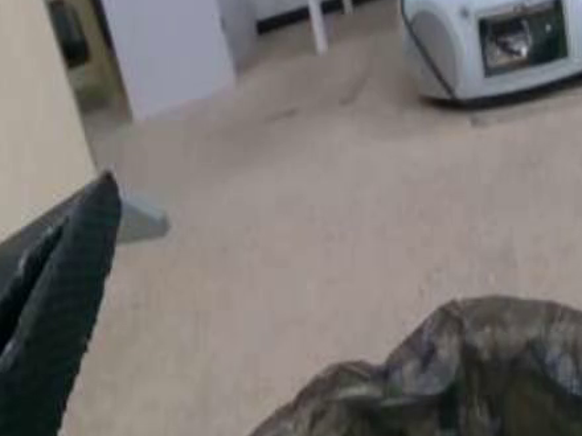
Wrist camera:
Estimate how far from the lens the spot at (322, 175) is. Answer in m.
about 1.352m
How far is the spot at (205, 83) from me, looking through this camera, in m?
about 2.317m
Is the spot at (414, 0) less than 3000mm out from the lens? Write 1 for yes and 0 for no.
1
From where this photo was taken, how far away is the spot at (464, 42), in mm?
about 1318mm
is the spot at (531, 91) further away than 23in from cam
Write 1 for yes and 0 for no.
1
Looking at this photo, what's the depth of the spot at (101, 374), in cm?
about 105.3cm
